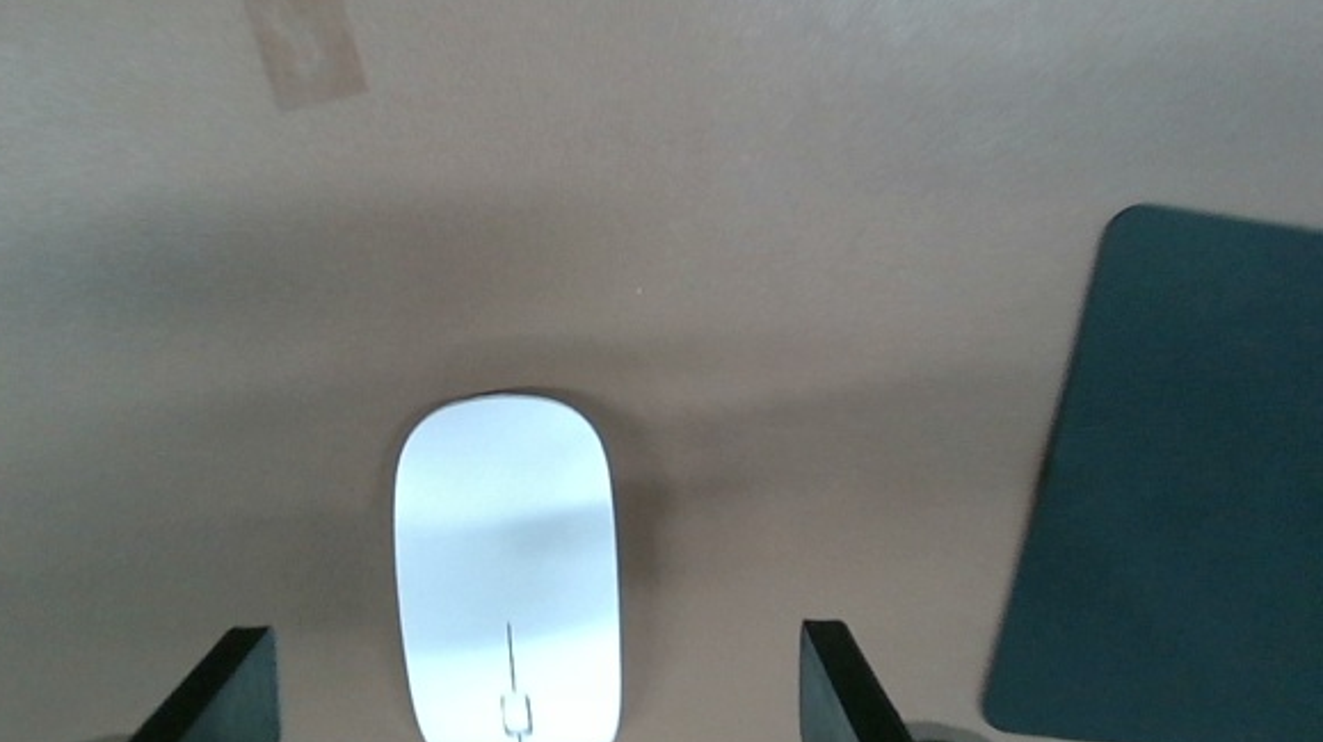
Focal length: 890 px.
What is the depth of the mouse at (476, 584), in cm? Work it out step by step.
Physical size ≈ 5.8 cm
Edge pixels: (396, 589), (617, 576)
Size in pixels = √((617 − 396)² + (589 − 576)²) = 221 px
Distance from the camera = focal length × physical size / size in pixels = 890 × 5.8 / 221 = 23.4 cm
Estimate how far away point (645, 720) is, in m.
0.265
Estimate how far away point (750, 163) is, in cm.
23.1
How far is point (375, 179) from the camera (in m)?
0.228
